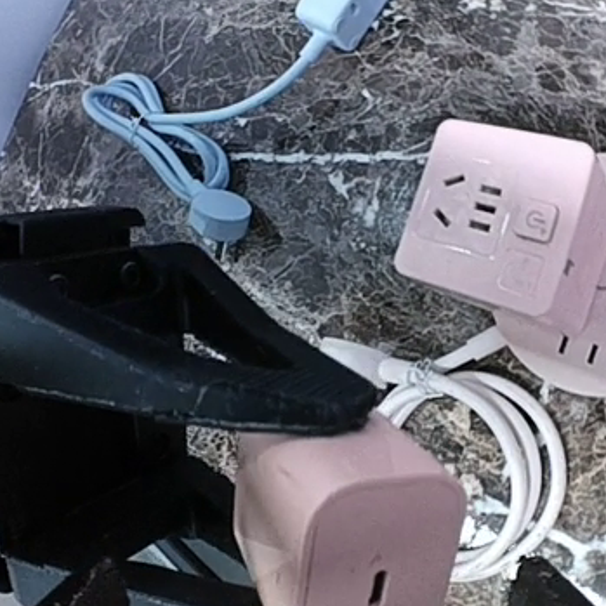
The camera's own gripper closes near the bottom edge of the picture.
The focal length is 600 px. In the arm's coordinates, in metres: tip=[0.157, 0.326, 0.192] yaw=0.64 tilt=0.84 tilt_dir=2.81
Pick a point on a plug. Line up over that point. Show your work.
Plug: pixel (346, 521)
Going straight down, the gripper lands at: (319, 592)
Gap right in the picture ≈ 0.011 m
Gap up in the picture ≈ 0.015 m
Picture right, in the arm's axes = (cos(yaw), sin(yaw)) = (cos(0.64), sin(0.64)) = (0.802, 0.597)
Picture up, in the arm's axes = (-sin(yaw), cos(yaw)) = (-0.597, 0.802)
Move = gap right × picture right + gap up × picture up = 0.011 × (0.802, 0.597) + 0.015 × (-0.597, 0.802) = (0.000, 0.019) m
Goal = tip + move = (0.157, 0.326) + (0.000, 0.019) = (0.157, 0.345) m
Distance to move = √(0.000² + 0.019²) = 0.019 m
Already lined up (within 0.02 m)? 0.019 < 0.02, so yes
